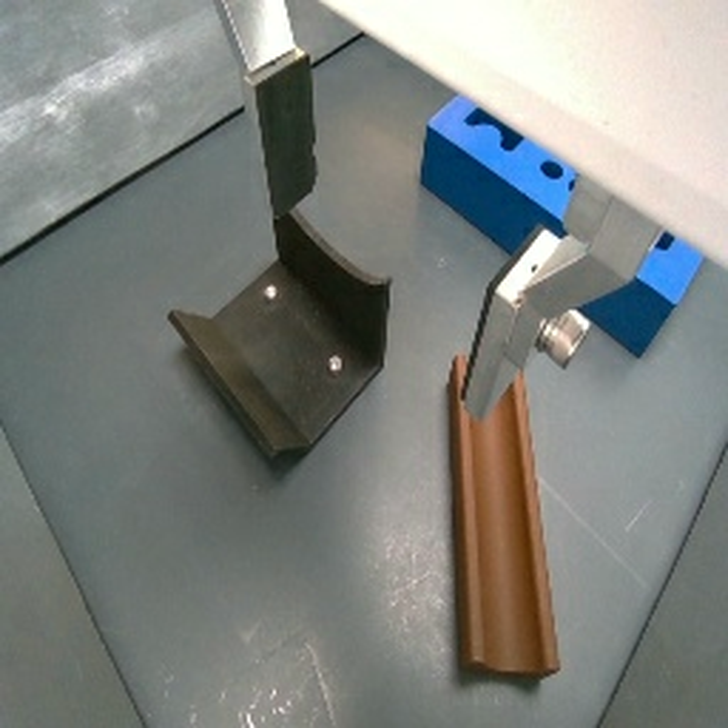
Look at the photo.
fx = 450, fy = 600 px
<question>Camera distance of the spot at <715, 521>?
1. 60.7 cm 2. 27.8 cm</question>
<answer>2.</answer>
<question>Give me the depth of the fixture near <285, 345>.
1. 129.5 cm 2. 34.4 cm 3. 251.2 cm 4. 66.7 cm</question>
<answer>2.</answer>
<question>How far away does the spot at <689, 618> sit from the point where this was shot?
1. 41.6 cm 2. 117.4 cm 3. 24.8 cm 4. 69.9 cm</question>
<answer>3.</answer>
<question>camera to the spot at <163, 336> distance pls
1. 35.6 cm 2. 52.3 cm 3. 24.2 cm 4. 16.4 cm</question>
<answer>1.</answer>
